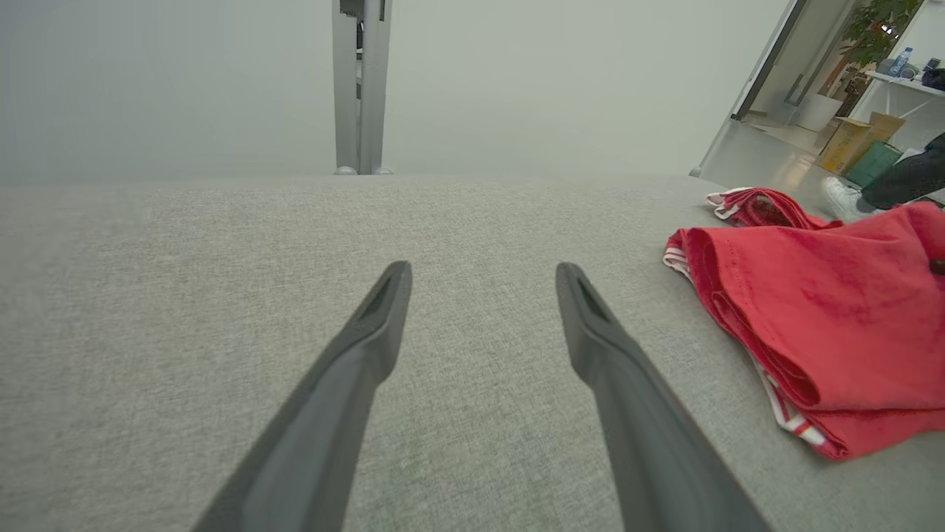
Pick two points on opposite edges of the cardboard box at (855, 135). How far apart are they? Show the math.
True size ~ 27.7 cm
Endpoints: (841, 118), (867, 150)
Size in pixels = sqrt((867 - 841)**2 + (150 - 118)**2) = 41 px
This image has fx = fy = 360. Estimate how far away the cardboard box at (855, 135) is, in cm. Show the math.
Depth = focal length * true size / size in pixels = 360 * 27.7 / 41 = 243.2 cm
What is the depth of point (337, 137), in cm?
57.7
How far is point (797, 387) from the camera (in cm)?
19.4
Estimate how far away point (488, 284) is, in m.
0.226
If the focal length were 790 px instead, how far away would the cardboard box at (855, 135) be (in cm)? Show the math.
Depth = focal length * true size / size in pixels = 790 * 27.7 / 41 = 533.7 cm
